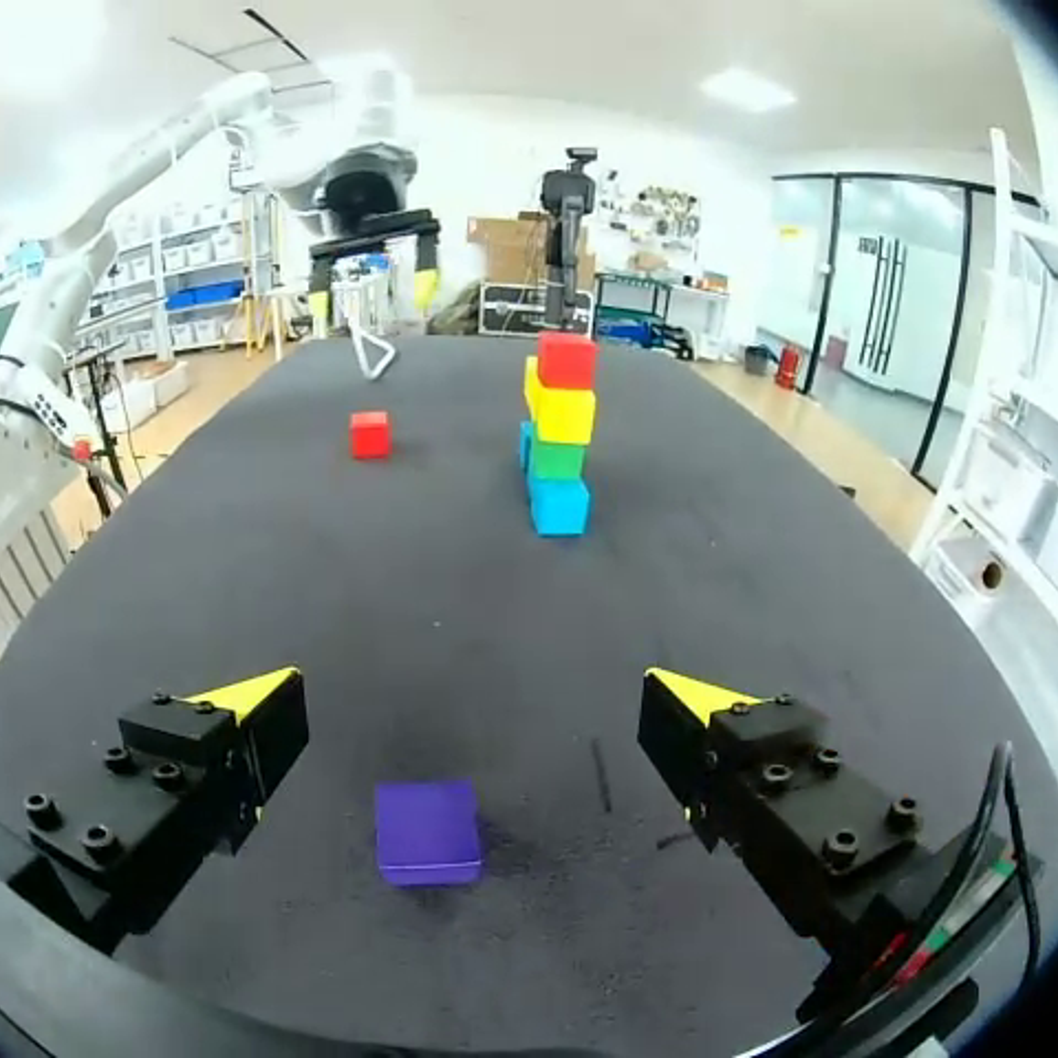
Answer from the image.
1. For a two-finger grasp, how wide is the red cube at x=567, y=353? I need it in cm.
That'd be about 3.5 cm.
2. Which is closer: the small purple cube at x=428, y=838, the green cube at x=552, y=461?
The small purple cube.
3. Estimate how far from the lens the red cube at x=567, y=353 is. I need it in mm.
Depth: 263 mm.
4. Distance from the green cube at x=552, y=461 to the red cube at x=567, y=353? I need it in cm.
Roughly 6.8 cm.
